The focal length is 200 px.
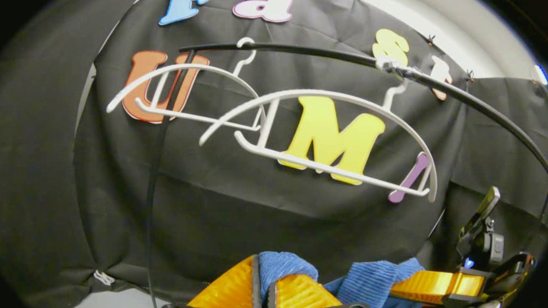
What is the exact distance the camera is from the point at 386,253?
0.707 meters

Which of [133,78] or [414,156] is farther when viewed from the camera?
[414,156]

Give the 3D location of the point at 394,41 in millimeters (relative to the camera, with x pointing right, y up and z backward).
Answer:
(499, 543, -588)

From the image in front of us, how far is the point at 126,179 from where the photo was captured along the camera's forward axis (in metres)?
0.599

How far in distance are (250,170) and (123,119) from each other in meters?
0.507

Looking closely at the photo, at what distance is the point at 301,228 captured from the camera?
67.1cm

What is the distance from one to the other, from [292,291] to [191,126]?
0.600 m

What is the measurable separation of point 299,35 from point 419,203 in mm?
872

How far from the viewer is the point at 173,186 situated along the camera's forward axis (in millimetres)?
612

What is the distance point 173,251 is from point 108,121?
2.127 feet

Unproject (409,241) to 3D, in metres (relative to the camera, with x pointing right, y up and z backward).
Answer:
(0.638, -0.436, -0.684)

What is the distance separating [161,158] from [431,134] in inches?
40.69

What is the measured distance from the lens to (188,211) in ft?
2.072

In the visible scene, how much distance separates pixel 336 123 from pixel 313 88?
146 mm

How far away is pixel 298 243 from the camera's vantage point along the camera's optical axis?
0.685 meters

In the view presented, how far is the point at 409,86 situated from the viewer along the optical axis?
63.1 centimetres

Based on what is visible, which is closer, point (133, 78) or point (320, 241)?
point (133, 78)

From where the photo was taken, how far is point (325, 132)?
619 mm

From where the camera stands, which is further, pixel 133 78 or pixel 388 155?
pixel 388 155

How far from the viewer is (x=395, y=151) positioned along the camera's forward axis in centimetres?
66.5

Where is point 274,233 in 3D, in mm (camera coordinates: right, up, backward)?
(4, -325, -667)
